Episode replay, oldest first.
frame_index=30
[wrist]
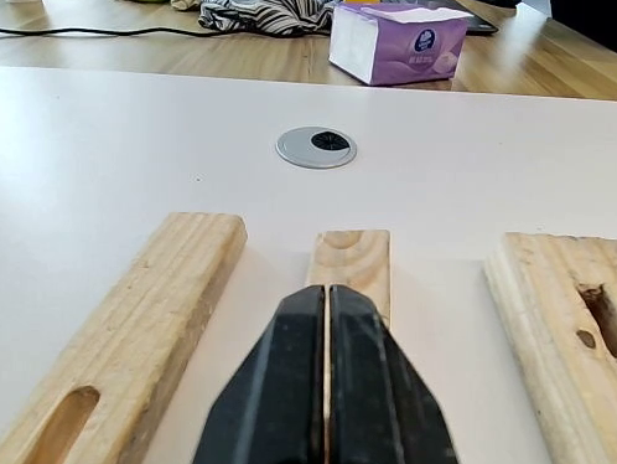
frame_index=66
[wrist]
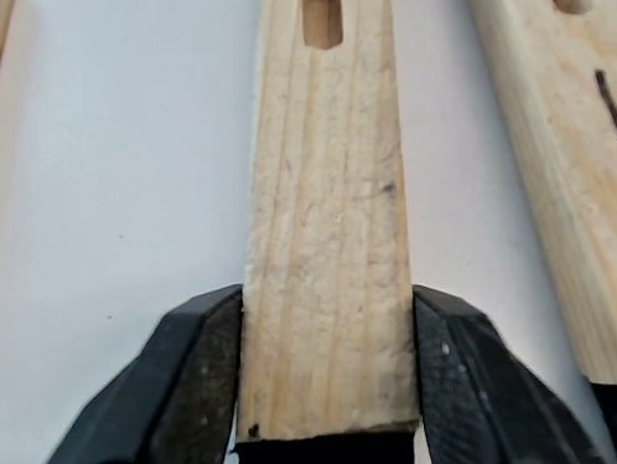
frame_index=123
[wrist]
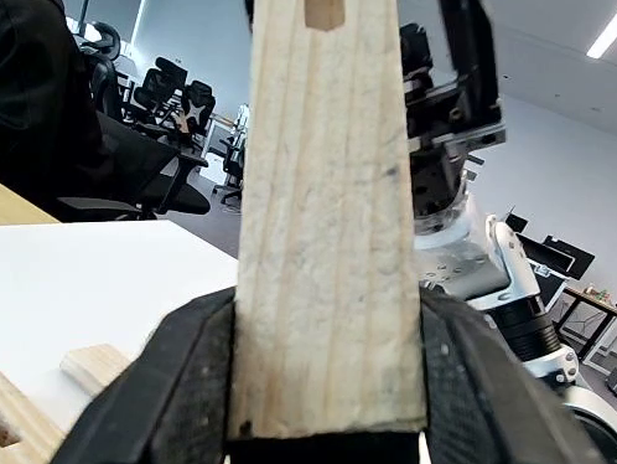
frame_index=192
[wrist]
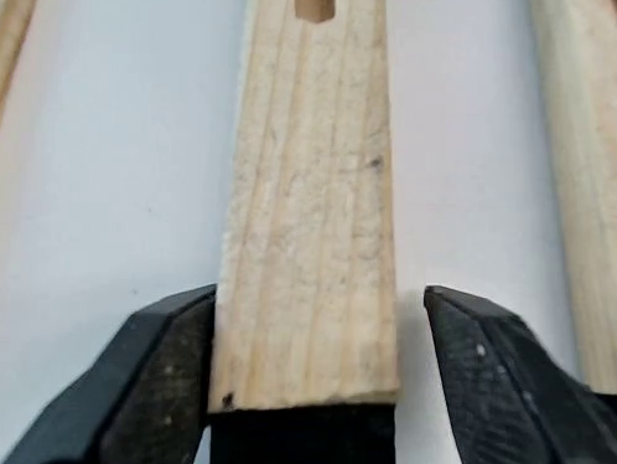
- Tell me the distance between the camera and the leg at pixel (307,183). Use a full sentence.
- The camera sees the leg at pixel (307,183) at a depth of 9.6 centimeters.
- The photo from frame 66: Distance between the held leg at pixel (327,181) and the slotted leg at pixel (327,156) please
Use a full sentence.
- Taking depth into account, the held leg at pixel (327,181) and the slotted leg at pixel (327,156) are 0.7 centimeters apart.
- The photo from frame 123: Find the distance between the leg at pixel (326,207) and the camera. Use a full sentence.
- Looking through the camera, the leg at pixel (326,207) is about 8.6 centimeters away.
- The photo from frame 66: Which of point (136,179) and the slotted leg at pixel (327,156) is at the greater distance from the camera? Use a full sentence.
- Seen from the camera, of point (136,179) and the slotted leg at pixel (327,156) the further one is point (136,179).
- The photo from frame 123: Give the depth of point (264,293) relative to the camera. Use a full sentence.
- The camera sees point (264,293) at a depth of 8.2 centimeters.
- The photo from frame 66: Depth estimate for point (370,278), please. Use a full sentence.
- The range from the camera to point (370,278) is 8.8 centimeters.
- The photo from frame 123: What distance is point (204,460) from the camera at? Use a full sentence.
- Point (204,460) sits 6.4 centimeters from the camera.
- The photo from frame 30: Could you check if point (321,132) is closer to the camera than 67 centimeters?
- yep
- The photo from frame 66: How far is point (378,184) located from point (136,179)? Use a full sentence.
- Between point (378,184) and point (136,179), the distance is 7.8 centimeters.
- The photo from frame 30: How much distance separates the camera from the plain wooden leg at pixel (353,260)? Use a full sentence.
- The plain wooden leg at pixel (353,260) lies at roughly 14.6 centimeters from the camera.
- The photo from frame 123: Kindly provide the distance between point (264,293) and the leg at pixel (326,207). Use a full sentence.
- The vector from point (264,293) to the leg at pixel (326,207) has a length of 2.4 centimeters.
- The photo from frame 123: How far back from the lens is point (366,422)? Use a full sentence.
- Point (366,422) sits 7.2 centimeters from the camera.
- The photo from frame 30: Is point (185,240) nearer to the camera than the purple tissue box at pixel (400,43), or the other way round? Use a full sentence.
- Between the purple tissue box at pixel (400,43) and point (185,240), the one that comes first in depth is point (185,240).
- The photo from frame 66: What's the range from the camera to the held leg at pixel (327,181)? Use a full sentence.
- The held leg at pixel (327,181) is at a depth of 9.7 centimeters.
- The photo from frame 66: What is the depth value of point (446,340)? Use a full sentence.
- The depth of point (446,340) is 6.7 centimeters.
